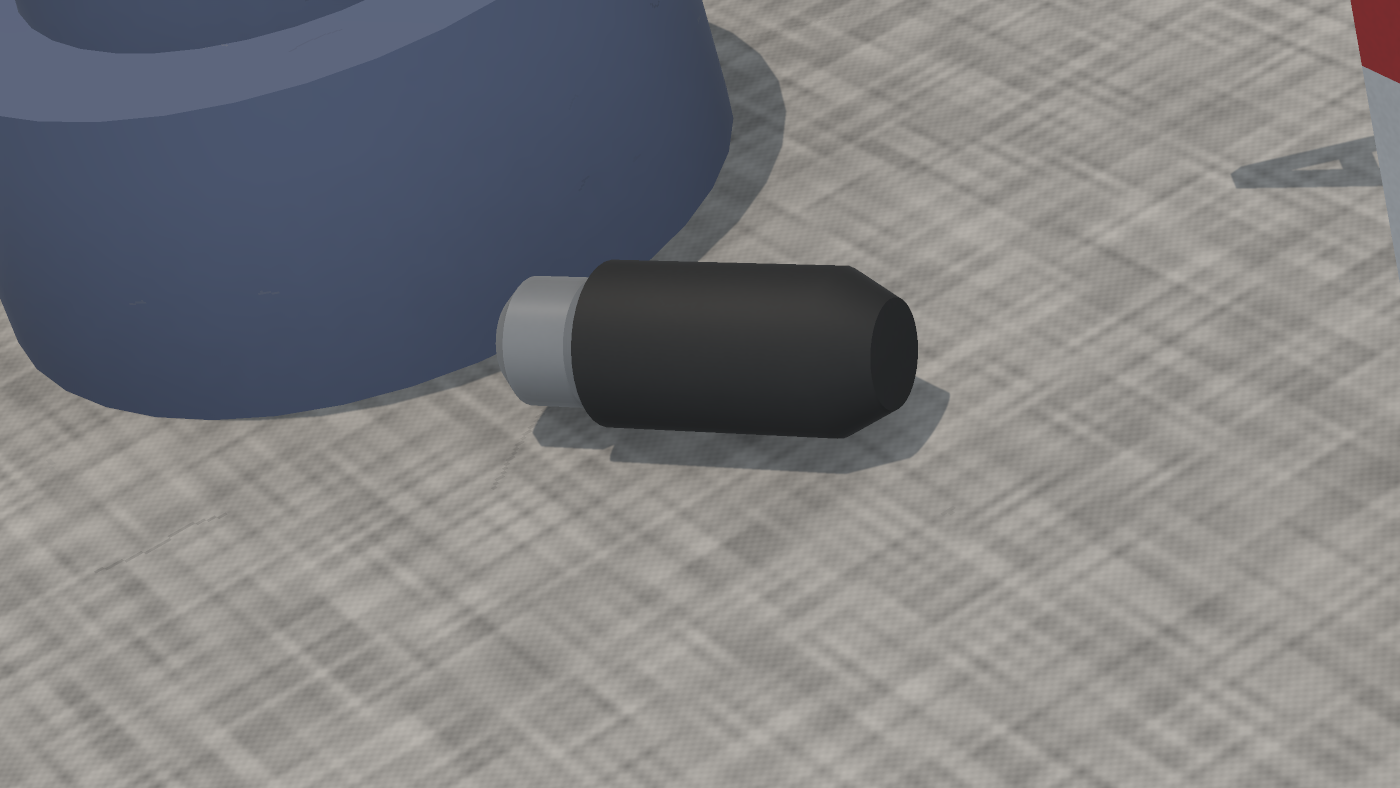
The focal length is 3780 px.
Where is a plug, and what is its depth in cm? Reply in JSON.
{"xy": [712, 347], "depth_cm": 46.9}
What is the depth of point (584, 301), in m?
0.479
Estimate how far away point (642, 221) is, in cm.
52.2
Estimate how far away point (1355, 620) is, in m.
0.421
